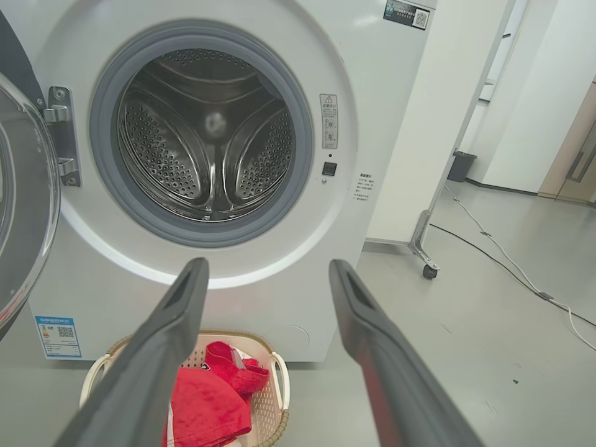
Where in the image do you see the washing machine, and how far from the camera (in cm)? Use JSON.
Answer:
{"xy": [372, 124], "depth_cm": 45.2}

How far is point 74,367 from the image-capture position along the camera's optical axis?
49.9cm

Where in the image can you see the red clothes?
(205, 403)

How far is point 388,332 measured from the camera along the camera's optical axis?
76mm

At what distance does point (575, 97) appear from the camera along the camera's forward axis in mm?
2613

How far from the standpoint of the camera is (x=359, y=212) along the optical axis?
51.6cm

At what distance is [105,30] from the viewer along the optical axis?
1.087 feet

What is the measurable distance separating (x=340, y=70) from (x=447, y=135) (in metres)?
0.895

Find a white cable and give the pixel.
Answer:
(511, 261)

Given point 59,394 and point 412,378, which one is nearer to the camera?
point 412,378

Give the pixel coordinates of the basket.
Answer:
[279, 385]

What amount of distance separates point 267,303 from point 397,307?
638 millimetres

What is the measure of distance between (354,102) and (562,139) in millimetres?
3304

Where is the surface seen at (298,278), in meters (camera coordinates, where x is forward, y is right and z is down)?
(0.553, 0.001, 0.098)

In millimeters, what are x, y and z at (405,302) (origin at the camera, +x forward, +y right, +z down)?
(1104, 372, 274)

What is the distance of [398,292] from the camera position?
3.775 feet

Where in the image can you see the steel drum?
(205,136)

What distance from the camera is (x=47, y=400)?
440 millimetres

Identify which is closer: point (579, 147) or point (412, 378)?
point (412, 378)

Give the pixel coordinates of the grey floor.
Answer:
(497, 347)

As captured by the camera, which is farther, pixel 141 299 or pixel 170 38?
pixel 141 299

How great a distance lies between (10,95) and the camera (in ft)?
0.781

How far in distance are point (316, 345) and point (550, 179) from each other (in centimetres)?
329.3
